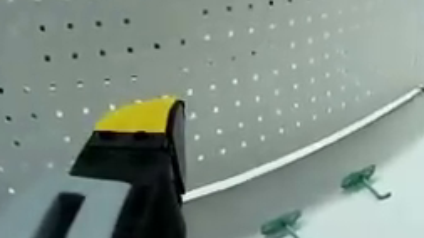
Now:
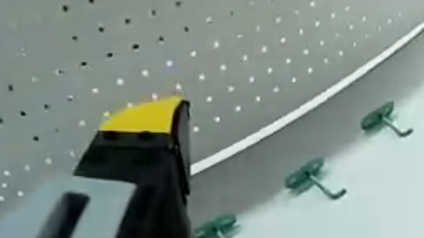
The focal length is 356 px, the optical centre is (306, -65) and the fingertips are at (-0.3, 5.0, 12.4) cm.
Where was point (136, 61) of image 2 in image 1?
[131, 89]
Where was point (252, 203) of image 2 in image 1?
out of view
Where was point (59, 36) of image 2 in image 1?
[58, 50]
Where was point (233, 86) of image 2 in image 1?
[222, 129]
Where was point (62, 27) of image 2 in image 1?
[63, 43]
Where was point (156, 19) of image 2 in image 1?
[158, 52]
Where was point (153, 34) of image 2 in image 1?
[152, 66]
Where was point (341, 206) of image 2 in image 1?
out of view
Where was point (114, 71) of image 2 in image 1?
[108, 95]
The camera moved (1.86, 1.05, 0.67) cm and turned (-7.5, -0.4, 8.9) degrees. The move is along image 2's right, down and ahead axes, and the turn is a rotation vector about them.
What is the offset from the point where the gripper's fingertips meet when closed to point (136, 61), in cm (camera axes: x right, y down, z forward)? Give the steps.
Match in image 1: (131, 89)
Lens distortion: large, but it mostly cancels out here
With the camera's turn undone = (131, 89) rotated by (7.5, 0.4, -8.9) degrees = (164, 59)
Shift in x = 164 - 136 = 28 px
Pixels from centre = 164 - 306 = -142 px
Depth = (focal length * move right - pixels from centre * move ahead) / shift = (356 * 1.86 - (-142) * 0.67) / 28 = (662.16 - (-95.14)) / 28 = 757.3 / 28 = 27.0 cm
Right of the camera ~ -14.8 cm
Down from the camera ~ 10.9 cm
From the fingertips = (right, down, depth) - fingertips = (-14.8, 10.9, 27.0) - (-0.3, 5.0, 12.4) = (-14.5, 5.9, 14.6) cm
Between the fingers? no
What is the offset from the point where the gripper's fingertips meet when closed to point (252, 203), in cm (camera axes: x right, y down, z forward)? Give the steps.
Match in image 1: out of view, so can't triangulate
Estimated depth ~ 24.5 cm
Right of the camera ~ -4.8 cm
Down from the camera ~ 23.6 cm
From the fingertips = (right, down, depth) - fingertips = (-4.8, 23.6, 24.5) - (-0.3, 5.0, 12.4) = (-4.5, 18.6, 12.1) cm
Between the fingers? no
